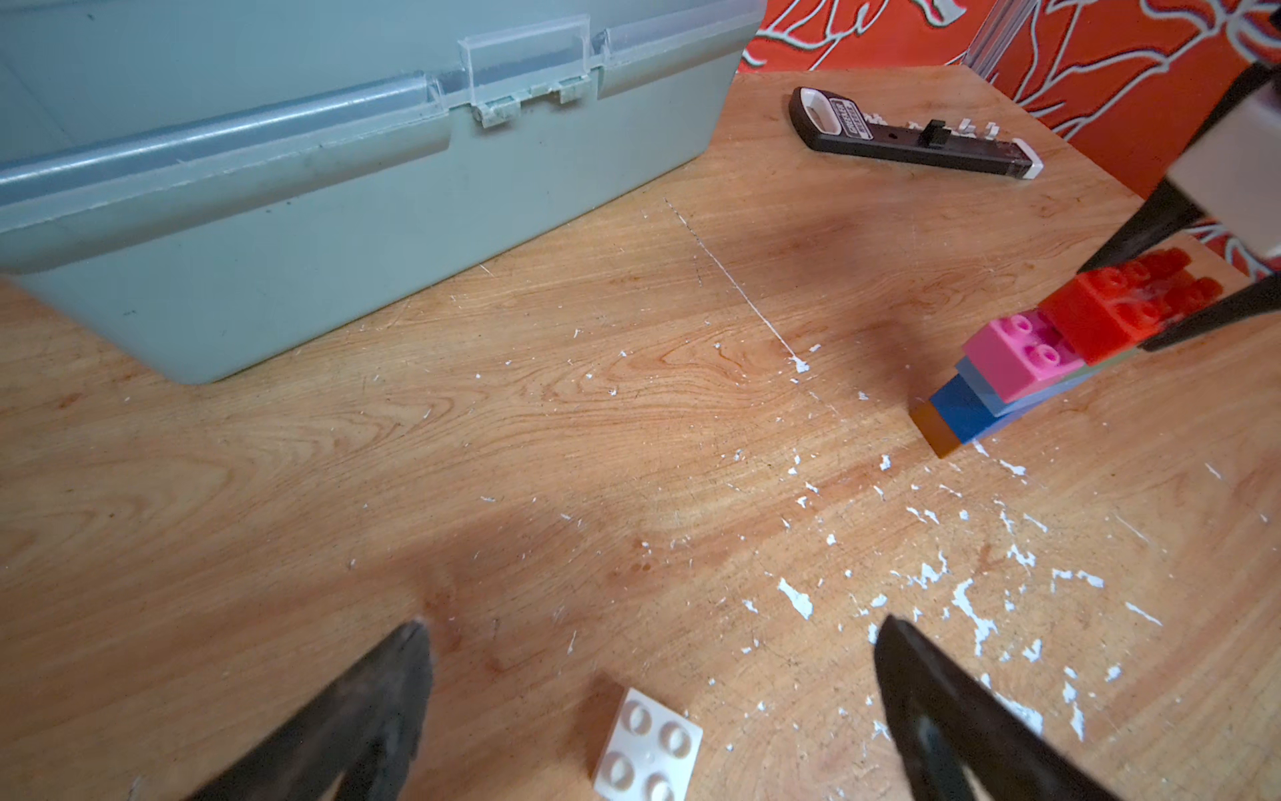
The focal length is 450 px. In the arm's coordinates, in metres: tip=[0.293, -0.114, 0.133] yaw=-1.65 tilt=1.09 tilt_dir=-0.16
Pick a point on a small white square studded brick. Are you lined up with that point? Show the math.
Small white square studded brick: at (648, 745)
Going straight down, the gripper lands at: (607, 685)
Gap right in the picture ≈ 0.015 m
Gap up in the picture ≈ -0.019 m
Picture right, in the arm's axes = (cos(yaw), sin(yaw)) = (cos(-1.65), sin(-1.65)) = (-0.079, -0.997)
Picture up, in the arm's axes = (-sin(yaw), cos(yaw)) = (0.997, -0.079)
Move = gap right × picture right + gap up × picture up = 0.015 × (-0.079, -0.997) + (-0.019) × (0.997, -0.079) = (-0.020, -0.013) m
New position = tip + move = (0.293, -0.114) + (-0.020, -0.013) = (0.273, -0.127) m
Length of the move = √((-0.020)² + (-0.013)²) = 0.024 m
Lined up (within 0.02 m)? 0.024 ≥ 0.02, so no
